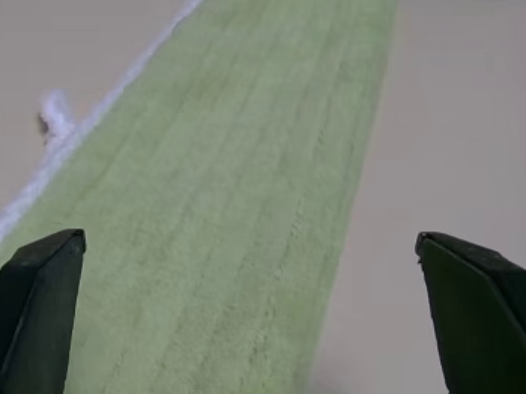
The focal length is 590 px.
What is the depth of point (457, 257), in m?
0.104
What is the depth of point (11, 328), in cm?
8.4
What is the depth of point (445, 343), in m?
0.106
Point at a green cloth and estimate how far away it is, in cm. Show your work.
Pixel: (211, 188)
Opposite edges: (51, 181), (336, 256)
Apparent span = √((336 − 51)² + (256 − 181)²) = 295 px
Real span ≈ 10.1 cm
Distance from the camera = focal length × real span / apparent span = 590 × 10.1 / 295 = 20.2 cm
